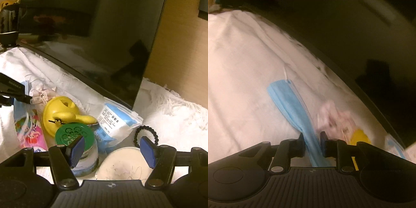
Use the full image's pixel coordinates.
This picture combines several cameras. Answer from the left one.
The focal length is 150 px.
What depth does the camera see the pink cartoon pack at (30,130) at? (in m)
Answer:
0.258 metres
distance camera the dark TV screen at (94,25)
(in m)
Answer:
0.284 metres
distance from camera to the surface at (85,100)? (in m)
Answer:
0.394 metres
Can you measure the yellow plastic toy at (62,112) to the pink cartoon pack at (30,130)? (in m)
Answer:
0.080 metres
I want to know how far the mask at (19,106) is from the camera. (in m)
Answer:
0.263 metres
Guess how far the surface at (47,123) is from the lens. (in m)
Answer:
0.274 metres
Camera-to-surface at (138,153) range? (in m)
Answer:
0.244 metres
